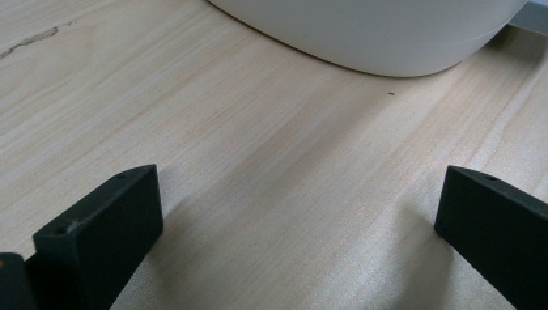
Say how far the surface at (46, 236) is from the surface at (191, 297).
approx. 1.9 in
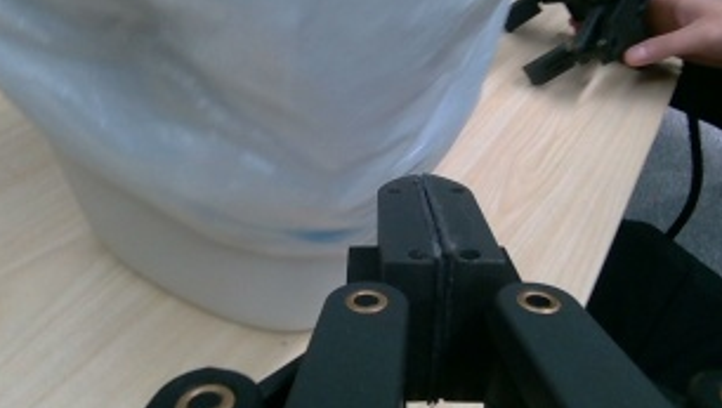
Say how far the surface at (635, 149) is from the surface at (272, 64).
approx. 14.5 in
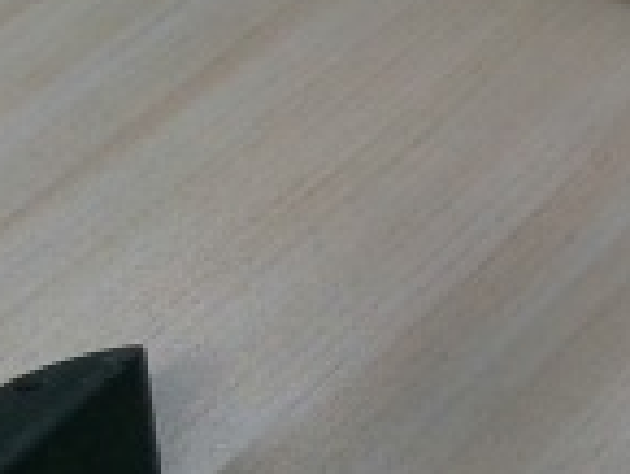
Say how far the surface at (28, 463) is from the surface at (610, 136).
approx. 3.1 in
